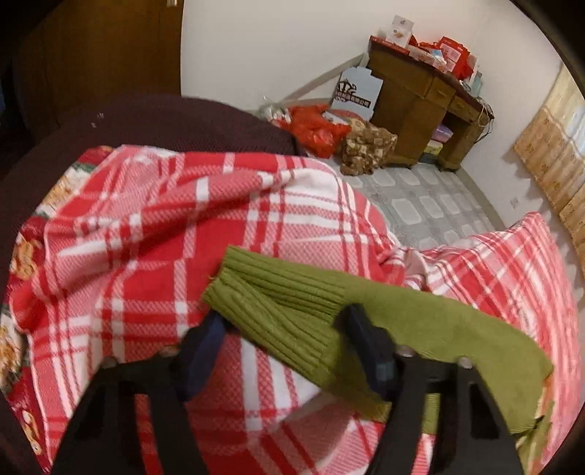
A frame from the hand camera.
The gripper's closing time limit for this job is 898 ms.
(1) From where this photo was taken, how far away is the red-and-white plaid blanket at pixel (153, 234)? Measure in inches. Answer in a sentence.
Solution: In camera coordinates, the red-and-white plaid blanket at pixel (153, 234) has a depth of 4.2 in.
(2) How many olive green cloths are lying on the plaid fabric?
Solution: There is one olive green cloth.
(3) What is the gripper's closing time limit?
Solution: The closing time limit is 898 ms.
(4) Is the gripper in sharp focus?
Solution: No, the dark gripper at the bottom edge looks blurry.
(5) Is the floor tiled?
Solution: Yes, it is tiled.
